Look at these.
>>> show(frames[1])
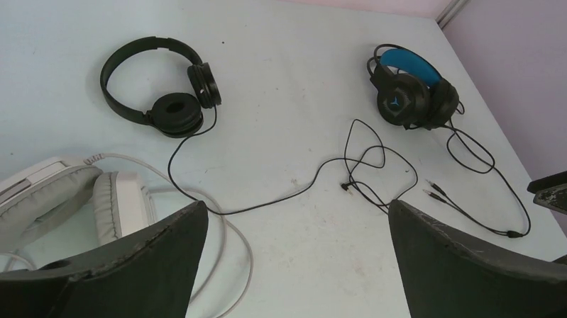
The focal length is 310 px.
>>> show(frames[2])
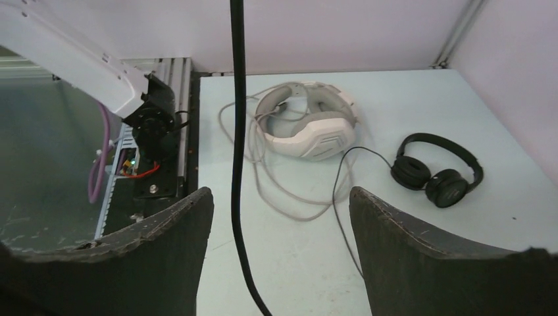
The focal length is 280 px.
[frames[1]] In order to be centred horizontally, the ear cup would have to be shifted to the right.
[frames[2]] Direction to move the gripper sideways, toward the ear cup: right.
